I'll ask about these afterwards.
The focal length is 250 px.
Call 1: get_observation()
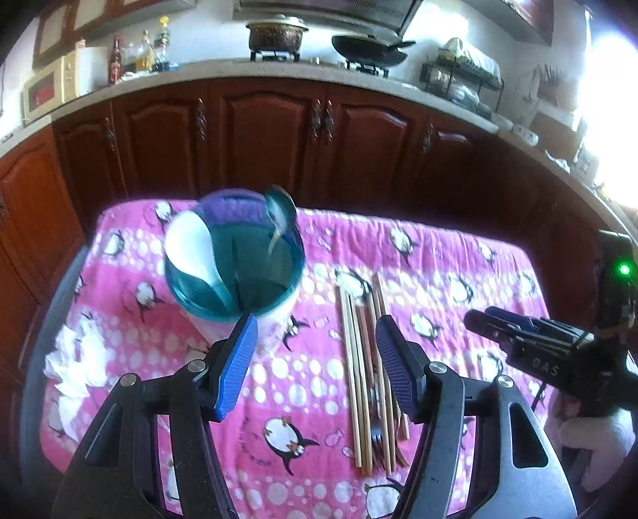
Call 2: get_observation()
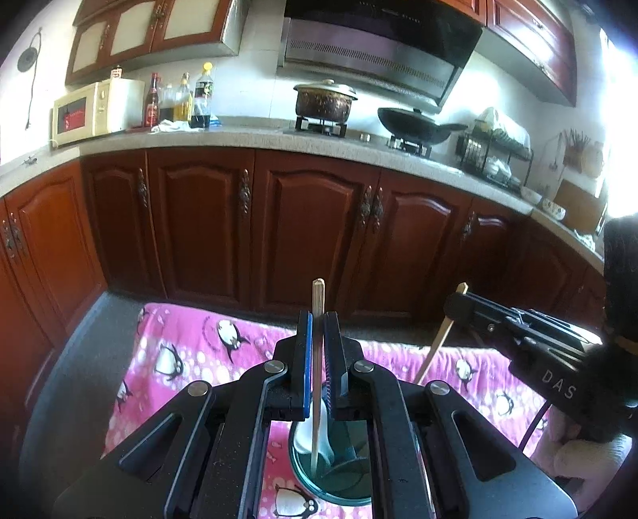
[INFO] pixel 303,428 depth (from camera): 6 inches.
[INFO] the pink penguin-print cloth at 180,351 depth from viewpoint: 12 inches.
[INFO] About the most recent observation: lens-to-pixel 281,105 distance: 42 inches.
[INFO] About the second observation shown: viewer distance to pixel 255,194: 30 inches.
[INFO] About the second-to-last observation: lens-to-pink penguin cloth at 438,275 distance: 14 inches.
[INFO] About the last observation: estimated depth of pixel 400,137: 36 inches.
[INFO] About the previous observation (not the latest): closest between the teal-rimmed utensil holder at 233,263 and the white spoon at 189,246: The white spoon.
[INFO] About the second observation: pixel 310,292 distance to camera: 39 inches.
